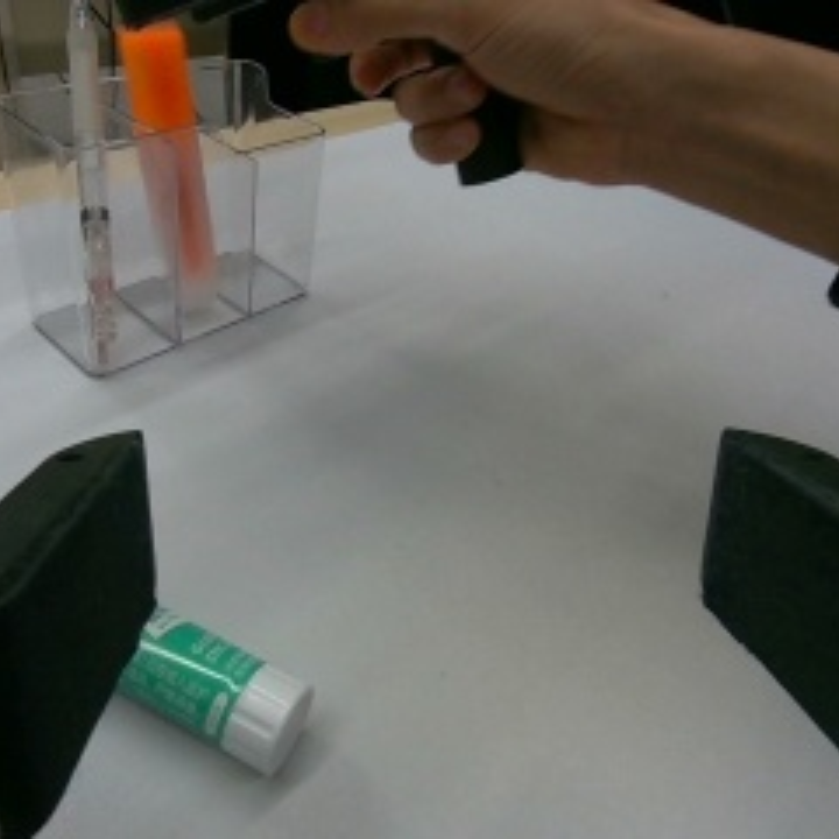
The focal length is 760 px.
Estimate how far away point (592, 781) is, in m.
0.22
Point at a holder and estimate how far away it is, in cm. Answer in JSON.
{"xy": [253, 180], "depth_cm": 32.5}
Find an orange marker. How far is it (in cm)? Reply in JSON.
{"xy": [155, 64], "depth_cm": 28.7}
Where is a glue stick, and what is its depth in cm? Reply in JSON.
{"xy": [197, 679], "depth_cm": 20.2}
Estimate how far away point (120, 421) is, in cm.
30.7
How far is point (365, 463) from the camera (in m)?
0.30
